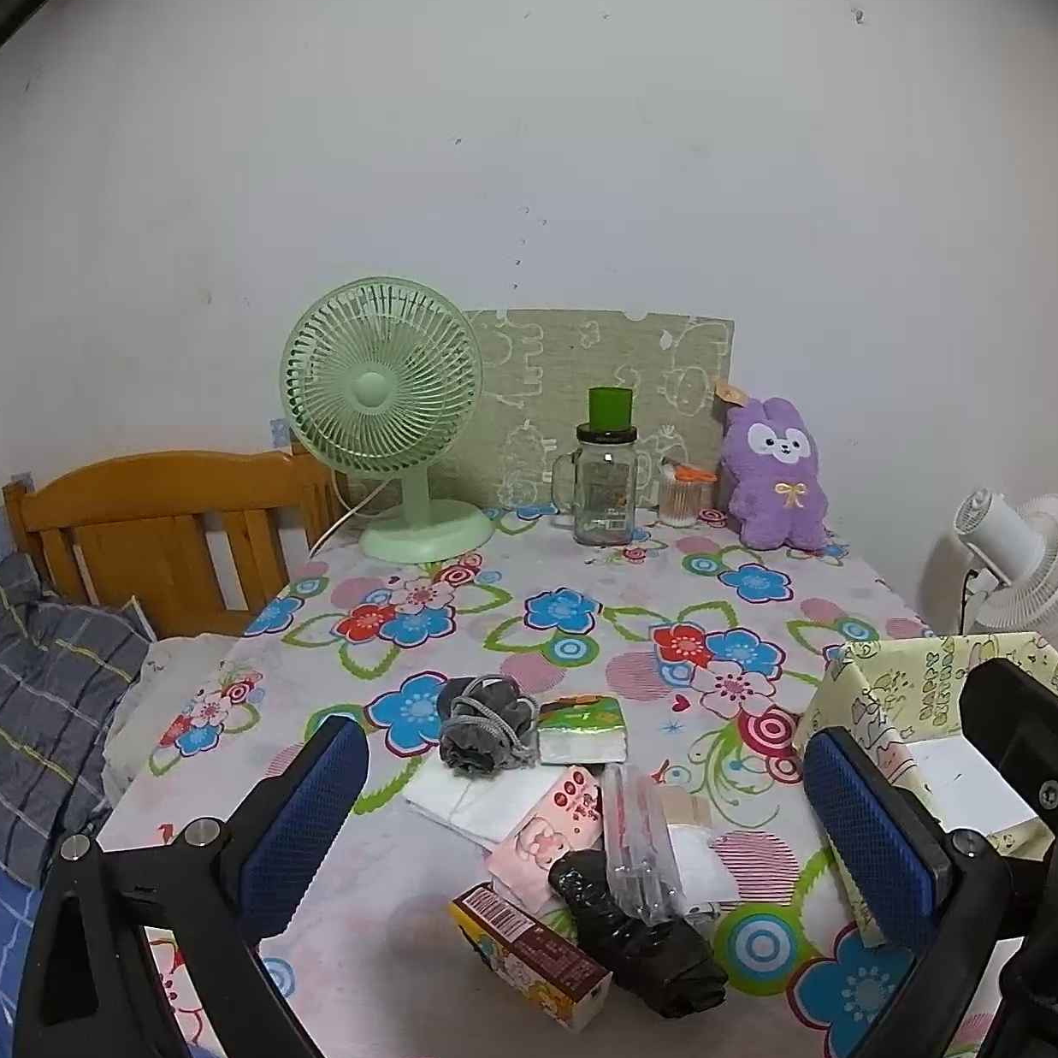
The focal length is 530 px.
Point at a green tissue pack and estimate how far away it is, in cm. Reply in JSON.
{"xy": [583, 728], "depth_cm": 30.2}
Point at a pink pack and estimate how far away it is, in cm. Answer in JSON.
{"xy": [549, 839], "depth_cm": 25.6}
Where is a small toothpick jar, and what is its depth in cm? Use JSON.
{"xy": [682, 497], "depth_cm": 68.6}
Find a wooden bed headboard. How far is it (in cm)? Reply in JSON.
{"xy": [168, 531], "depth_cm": 71.0}
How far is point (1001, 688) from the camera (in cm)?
7.8
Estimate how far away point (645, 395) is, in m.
0.704
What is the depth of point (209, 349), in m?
0.617
